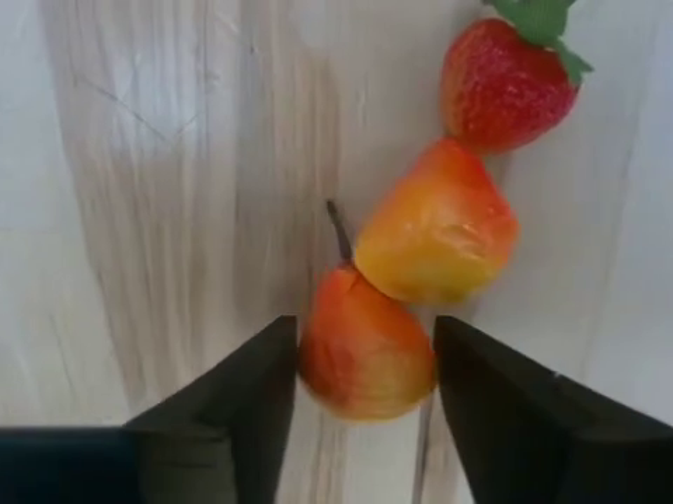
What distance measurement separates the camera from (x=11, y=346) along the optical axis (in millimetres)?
112

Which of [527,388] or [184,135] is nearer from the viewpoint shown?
[527,388]

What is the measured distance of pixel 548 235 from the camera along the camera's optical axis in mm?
106

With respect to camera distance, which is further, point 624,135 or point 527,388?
point 624,135

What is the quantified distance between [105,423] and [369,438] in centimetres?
7.0

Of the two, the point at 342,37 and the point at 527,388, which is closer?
the point at 527,388

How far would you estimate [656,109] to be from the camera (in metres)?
0.099

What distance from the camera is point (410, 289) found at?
0.292ft

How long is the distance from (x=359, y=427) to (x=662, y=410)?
0.079 metres

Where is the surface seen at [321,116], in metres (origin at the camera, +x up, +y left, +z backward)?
(0.029, 0.003, -0.099)

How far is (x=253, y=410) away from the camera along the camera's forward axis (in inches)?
2.53

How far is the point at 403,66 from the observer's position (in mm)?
96

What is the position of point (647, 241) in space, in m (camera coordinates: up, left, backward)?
(0.002, -0.073, -0.106)

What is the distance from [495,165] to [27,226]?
109 mm

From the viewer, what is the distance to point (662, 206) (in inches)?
4.10

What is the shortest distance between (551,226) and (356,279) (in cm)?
4.8

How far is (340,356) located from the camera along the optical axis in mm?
89
